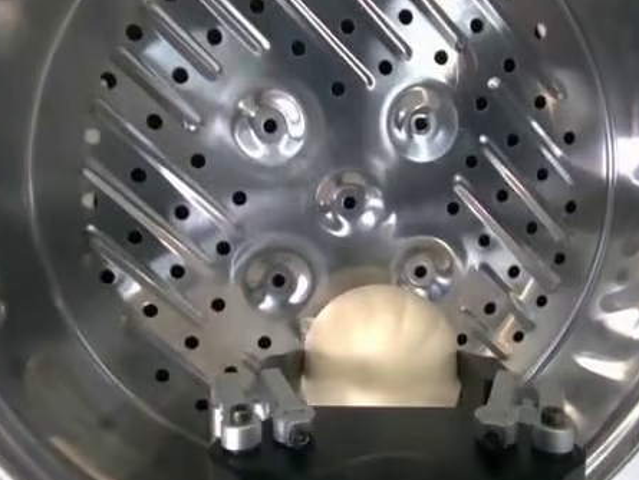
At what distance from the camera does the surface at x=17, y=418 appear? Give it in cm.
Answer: 16.7 cm
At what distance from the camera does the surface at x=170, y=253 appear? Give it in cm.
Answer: 23.3 cm
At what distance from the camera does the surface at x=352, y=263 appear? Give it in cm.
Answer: 24.0 cm
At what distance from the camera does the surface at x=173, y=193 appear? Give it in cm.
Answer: 22.7 cm
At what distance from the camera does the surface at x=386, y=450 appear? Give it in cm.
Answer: 13.9 cm
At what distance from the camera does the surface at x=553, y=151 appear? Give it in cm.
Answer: 23.9 cm
